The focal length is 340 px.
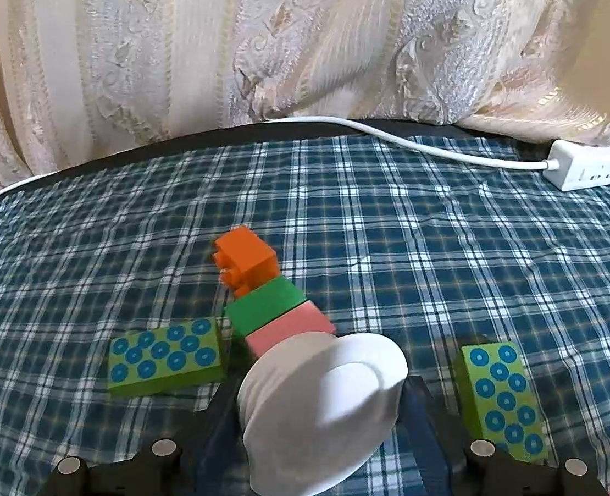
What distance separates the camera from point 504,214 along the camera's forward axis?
23.3 cm

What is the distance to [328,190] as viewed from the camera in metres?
0.259

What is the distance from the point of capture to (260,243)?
0.570ft

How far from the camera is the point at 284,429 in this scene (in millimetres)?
84

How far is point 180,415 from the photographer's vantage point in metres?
0.136

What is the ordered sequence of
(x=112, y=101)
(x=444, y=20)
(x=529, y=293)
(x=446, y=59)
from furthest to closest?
1. (x=112, y=101)
2. (x=446, y=59)
3. (x=444, y=20)
4. (x=529, y=293)

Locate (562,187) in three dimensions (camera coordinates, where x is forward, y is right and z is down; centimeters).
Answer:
(25.8, 24.9, -6.9)

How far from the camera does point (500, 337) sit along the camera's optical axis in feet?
0.510

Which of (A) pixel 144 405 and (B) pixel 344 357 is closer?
(B) pixel 344 357

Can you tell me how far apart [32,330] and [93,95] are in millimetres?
273

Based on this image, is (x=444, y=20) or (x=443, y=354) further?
(x=444, y=20)

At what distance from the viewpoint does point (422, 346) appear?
15.7cm

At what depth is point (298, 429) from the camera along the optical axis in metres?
0.086

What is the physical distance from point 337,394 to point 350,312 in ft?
0.285

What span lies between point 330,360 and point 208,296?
0.120m

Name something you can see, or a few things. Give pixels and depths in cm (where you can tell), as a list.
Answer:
- pink block [290,332]
- orange block [247,261]: 16.6 cm
- white dish [321,415]: 8.9 cm
- green block [266,305]: 14.4 cm

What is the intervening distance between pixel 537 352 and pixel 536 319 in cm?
2.3

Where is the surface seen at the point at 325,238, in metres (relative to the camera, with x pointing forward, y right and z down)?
(0.220, 0.013, -0.006)
